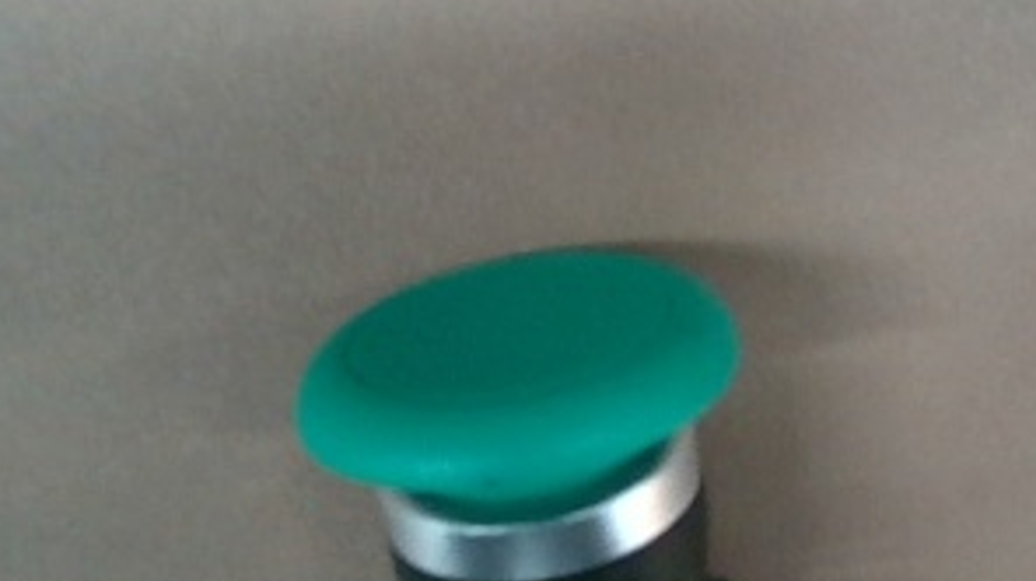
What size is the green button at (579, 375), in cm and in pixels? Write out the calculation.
Real size ≈ 3.8 cm
Edges: (299, 432), (735, 345)
Apparent size = √((735 - 299)² + (432 - 345)²) = 445 px
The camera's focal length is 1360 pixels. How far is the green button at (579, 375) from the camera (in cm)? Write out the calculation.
Depth = focal length · real size / apparent size = 1360 · 3.8 / 445 = 11.6 cm
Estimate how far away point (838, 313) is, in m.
0.14
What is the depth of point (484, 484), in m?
0.11
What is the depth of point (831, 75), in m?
0.13
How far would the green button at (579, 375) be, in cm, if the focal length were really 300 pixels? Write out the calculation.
Depth = focal length · real size / apparent size = 300 · 3.8 / 445 = 2.6 cm
